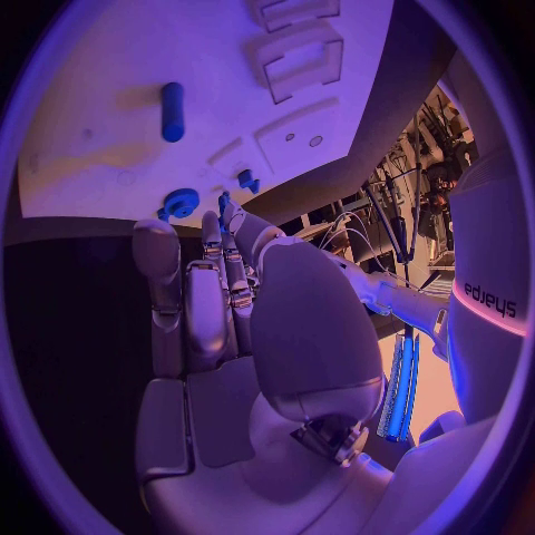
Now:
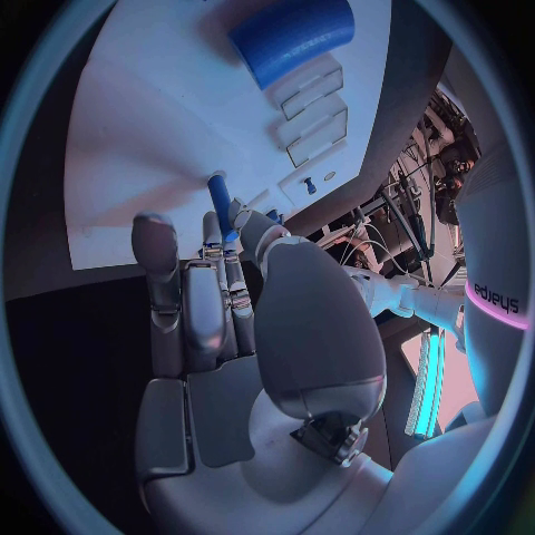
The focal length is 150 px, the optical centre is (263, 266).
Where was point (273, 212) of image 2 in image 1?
[247, 173]
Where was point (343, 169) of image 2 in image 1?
[332, 141]
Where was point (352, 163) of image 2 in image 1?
[342, 136]
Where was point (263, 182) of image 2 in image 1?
[236, 125]
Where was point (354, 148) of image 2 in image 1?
[347, 116]
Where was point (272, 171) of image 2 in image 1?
[248, 111]
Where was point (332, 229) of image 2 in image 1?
[312, 222]
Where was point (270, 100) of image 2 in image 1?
[251, 11]
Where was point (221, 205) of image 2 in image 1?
[168, 116]
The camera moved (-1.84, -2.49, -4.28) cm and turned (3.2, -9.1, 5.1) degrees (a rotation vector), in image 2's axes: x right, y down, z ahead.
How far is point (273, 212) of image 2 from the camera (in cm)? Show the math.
Match in image 1: (247, 173)
Lens distortion: too large to triangulate
Estimated depth ≈ 26.5 cm
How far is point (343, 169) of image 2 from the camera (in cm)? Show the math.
Match in image 1: (332, 141)
Lens distortion: too large to triangulate
Estimated depth ≈ 23.7 cm
